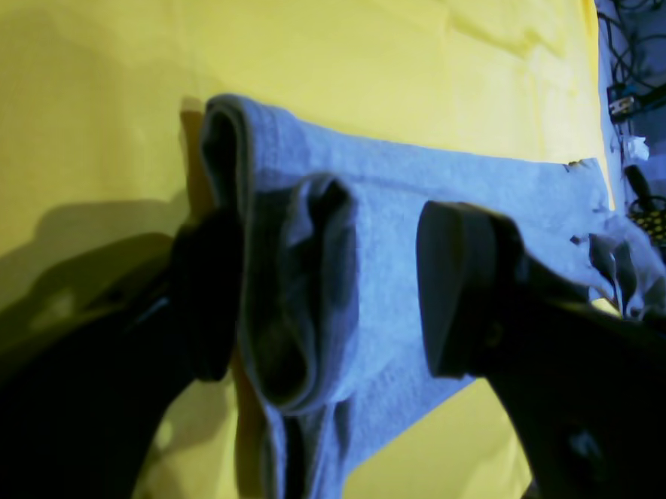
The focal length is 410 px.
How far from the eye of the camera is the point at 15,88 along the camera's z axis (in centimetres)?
11.2

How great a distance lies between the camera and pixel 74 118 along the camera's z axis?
0.398ft

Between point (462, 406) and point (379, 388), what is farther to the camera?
point (462, 406)

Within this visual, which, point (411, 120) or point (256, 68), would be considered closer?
point (256, 68)

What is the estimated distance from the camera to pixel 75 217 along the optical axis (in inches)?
4.69

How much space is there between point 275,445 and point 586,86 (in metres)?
0.772

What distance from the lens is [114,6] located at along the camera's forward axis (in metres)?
0.132

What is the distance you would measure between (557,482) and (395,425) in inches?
4.83

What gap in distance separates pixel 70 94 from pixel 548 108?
52.1 centimetres

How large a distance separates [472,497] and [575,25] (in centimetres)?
70.9

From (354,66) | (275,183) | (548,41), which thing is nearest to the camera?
(275,183)

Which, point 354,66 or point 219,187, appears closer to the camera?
point 219,187

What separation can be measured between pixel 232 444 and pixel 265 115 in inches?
4.46

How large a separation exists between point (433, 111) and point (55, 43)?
21.9 cm

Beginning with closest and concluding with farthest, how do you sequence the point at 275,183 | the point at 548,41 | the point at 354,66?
the point at 275,183 < the point at 354,66 < the point at 548,41

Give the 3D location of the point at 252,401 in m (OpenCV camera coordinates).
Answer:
(-0.029, 0.055, 0.147)

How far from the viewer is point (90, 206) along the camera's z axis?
0.400ft

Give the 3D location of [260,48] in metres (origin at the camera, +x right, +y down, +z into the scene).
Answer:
(-0.030, -0.084, 0.173)

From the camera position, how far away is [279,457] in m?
0.138

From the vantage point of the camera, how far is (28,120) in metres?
0.113

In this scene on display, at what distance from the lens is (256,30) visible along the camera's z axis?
0.565ft

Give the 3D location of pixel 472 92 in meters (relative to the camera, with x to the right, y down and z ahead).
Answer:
(0.112, -0.126, 0.329)

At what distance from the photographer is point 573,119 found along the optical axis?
0.593m
